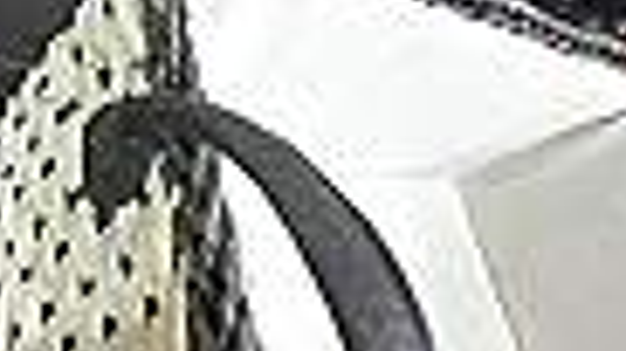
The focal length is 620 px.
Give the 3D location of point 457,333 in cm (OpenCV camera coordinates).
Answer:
(9.6, 10.7, 44.1)

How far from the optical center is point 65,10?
0.990 m

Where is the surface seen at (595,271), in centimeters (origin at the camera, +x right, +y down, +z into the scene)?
(18.2, 6.2, 43.3)

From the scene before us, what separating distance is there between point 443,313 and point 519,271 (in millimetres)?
67

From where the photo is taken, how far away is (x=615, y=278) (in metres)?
0.426

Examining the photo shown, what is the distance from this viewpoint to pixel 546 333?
45.2 cm

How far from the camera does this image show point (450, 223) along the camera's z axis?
0.479m

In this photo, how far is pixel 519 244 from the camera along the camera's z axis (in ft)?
1.523

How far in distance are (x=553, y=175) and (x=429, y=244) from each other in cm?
9.6

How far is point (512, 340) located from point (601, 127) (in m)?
0.161

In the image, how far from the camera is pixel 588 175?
43.7 cm

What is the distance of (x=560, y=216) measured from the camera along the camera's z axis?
0.448 meters

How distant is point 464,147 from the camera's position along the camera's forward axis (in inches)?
17.53

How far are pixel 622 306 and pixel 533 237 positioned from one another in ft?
0.222
